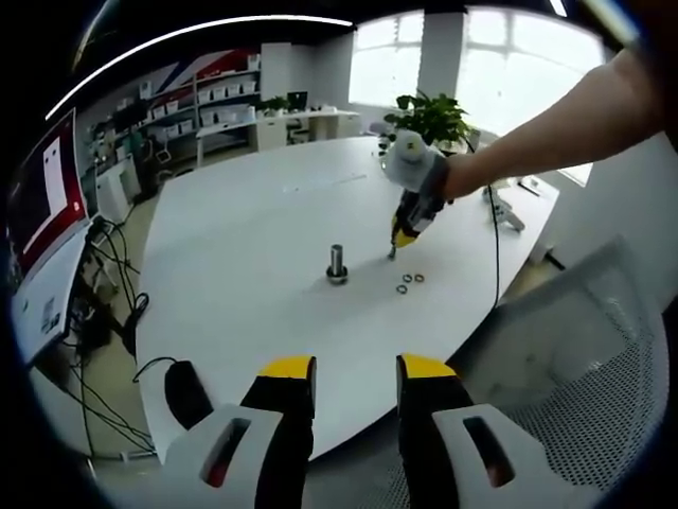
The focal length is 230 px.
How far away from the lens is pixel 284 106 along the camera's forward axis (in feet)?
9.185

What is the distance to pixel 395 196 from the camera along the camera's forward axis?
2.132 feet

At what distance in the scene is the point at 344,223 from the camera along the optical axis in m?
0.522

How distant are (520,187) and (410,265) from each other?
1105 mm

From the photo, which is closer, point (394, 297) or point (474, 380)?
point (474, 380)

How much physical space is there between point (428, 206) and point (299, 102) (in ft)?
13.186

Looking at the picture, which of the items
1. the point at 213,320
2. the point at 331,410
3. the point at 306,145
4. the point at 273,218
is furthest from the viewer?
the point at 306,145

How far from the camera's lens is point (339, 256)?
0.351 m

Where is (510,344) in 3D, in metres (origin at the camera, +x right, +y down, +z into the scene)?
(0.270, 0.146, 0.291)

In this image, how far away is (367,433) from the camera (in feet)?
0.680

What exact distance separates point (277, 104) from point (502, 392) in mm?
3871

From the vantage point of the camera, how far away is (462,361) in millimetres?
280

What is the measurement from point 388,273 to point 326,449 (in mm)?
307

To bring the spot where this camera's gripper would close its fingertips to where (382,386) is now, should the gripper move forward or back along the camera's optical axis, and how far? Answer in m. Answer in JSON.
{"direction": "forward", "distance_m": 0.129}

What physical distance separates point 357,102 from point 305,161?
152.74 inches

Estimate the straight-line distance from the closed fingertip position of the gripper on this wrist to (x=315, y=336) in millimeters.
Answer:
196

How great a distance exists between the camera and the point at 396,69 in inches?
105.90

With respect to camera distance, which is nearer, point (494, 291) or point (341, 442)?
point (341, 442)

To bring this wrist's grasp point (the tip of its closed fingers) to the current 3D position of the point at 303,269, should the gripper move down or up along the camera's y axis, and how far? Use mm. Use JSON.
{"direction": "up", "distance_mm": 29}

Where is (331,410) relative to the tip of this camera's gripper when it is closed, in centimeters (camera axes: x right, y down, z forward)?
(-2.2, 13.4, 10.1)

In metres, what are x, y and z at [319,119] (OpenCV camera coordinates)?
(-0.534, -2.328, 3.226)

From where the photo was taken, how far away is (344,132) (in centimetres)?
309.0

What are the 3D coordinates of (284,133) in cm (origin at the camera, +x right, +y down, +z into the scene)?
(-94.2, -176.2, 271.5)

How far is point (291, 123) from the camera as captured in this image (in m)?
3.961

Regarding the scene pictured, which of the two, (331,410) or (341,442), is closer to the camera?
(341,442)

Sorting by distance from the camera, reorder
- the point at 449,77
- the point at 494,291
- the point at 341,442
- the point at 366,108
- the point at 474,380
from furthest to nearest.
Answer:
the point at 366,108
the point at 449,77
the point at 494,291
the point at 474,380
the point at 341,442

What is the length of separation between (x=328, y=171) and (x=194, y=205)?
498 mm
